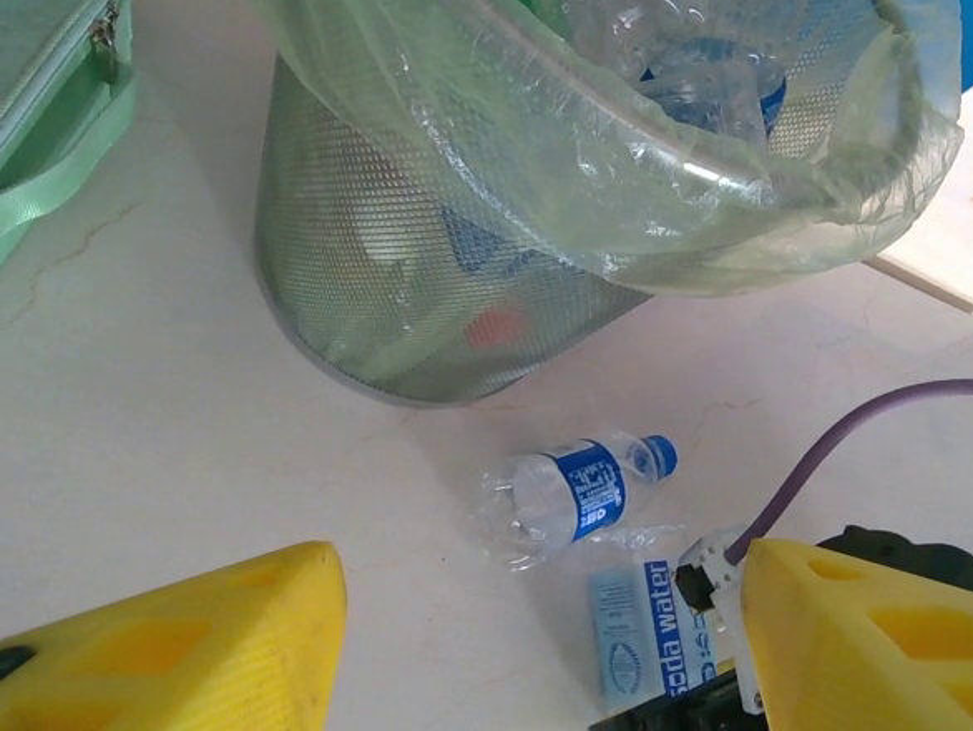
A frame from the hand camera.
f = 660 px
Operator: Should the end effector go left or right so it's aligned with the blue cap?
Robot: Right
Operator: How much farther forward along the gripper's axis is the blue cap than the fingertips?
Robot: About 29.4 cm
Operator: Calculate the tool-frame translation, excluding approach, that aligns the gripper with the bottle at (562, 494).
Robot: 1.3 cm to the right, 16.8 cm down
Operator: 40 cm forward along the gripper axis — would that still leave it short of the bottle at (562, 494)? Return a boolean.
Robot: False
